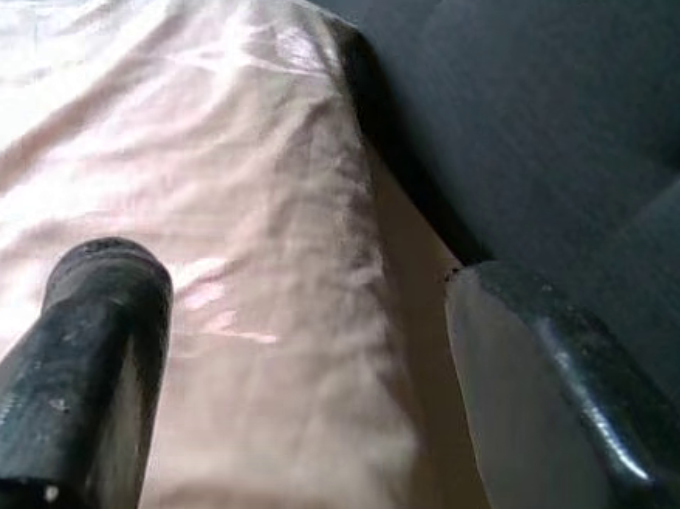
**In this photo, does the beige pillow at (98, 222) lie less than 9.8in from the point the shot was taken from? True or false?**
False.

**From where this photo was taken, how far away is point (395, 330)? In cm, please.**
About 31cm.

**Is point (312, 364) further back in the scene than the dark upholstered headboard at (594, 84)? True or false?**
False.

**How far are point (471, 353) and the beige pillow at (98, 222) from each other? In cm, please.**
About 27cm.

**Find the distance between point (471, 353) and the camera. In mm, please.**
About 95mm.

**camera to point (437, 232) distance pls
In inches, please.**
About 22in.

